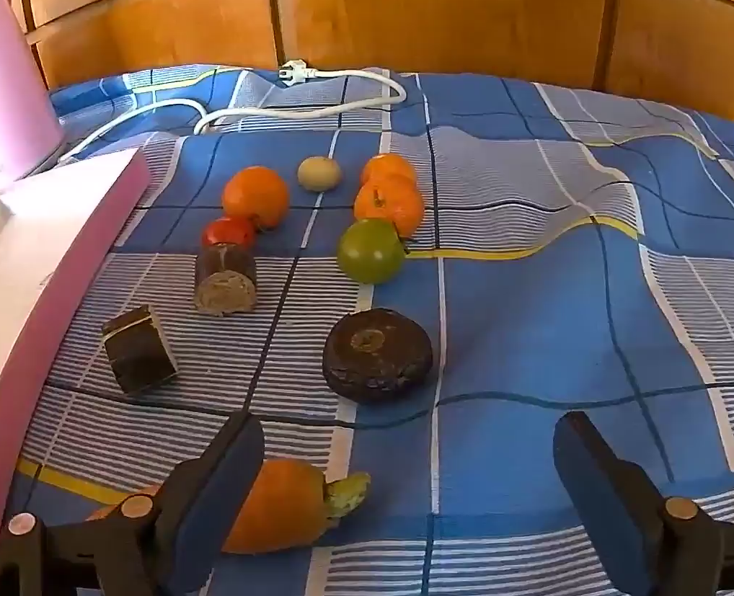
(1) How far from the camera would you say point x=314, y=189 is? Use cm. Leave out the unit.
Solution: 29.7
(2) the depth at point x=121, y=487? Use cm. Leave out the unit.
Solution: 14.6
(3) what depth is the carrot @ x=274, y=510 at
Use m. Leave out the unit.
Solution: 0.119
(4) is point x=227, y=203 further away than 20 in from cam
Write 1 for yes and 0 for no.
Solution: 0
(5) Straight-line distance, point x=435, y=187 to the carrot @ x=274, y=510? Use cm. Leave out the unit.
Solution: 23.3
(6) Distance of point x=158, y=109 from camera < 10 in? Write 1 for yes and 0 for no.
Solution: 0
